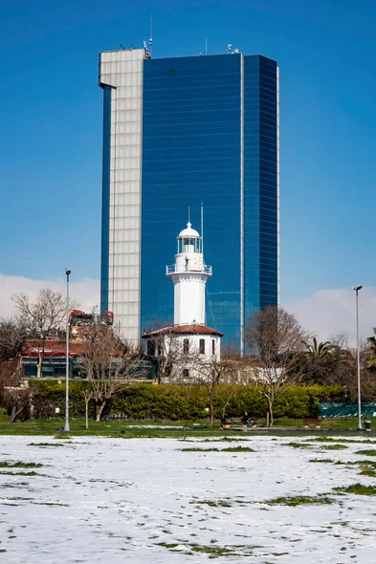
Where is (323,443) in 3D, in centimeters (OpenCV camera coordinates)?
(666, 791, 4579)

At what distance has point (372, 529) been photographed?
17362 mm

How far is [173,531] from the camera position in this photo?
1665 cm

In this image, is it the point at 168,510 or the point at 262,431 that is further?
the point at 262,431

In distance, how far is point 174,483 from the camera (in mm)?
24787

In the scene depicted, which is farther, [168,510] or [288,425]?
[288,425]

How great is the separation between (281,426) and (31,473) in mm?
45227

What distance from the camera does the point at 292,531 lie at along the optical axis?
669 inches

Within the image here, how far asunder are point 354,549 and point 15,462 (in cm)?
1699

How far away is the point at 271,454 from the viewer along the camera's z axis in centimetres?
3669

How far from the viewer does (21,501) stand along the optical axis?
19772 mm

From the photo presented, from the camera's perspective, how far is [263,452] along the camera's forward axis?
3791 centimetres

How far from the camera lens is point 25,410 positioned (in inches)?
2867

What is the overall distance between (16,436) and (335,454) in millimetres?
18478

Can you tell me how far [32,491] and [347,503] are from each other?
7260mm

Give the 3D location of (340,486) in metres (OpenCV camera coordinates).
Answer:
(4.03, 5.41, 24.71)

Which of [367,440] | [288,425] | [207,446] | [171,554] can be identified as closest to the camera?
[171,554]

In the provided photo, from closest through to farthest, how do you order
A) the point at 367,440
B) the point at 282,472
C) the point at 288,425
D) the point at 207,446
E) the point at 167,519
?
the point at 167,519 → the point at 282,472 → the point at 207,446 → the point at 367,440 → the point at 288,425

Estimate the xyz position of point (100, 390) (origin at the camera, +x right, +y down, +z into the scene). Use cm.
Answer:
(-732, 914, 7851)

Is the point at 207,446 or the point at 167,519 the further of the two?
the point at 207,446

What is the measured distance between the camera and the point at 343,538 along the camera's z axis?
16.3 m

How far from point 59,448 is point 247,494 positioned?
56.2 feet

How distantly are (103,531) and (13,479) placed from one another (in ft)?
28.8
